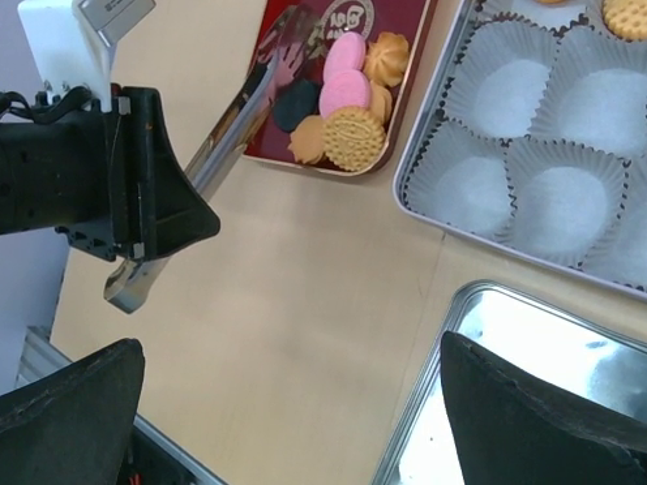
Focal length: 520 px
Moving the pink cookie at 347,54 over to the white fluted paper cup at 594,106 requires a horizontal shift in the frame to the right.
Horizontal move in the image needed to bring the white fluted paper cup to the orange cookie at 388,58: left.
